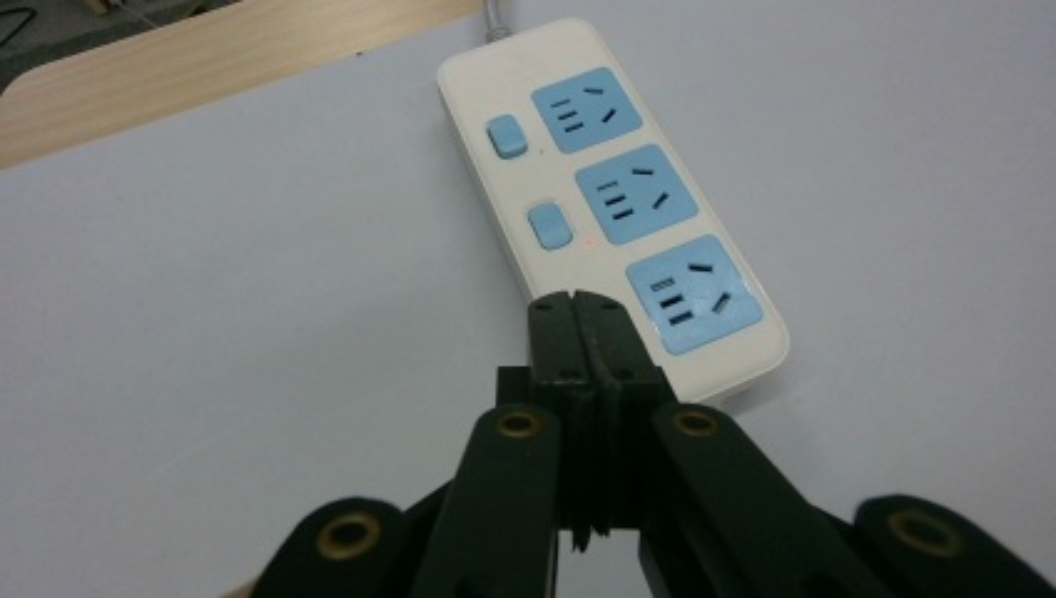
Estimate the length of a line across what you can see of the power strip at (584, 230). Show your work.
True size ~ 7.1 cm
Opposite edges: (519, 272), (683, 168)
Size in the image = sqrt((683 - 519)**2 + (272 - 168)**2) = 194 px
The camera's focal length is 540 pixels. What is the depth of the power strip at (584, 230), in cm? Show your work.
Depth = focal length * true size / size in the image = 540 * 7.1 / 194 = 19.8 cm
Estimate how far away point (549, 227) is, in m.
0.188
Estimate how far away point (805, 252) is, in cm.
21.1
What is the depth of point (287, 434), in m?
0.193
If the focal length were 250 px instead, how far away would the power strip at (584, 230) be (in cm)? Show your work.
Depth = focal length * true size / size in the image = 250 * 7.1 / 194 = 9.1 cm
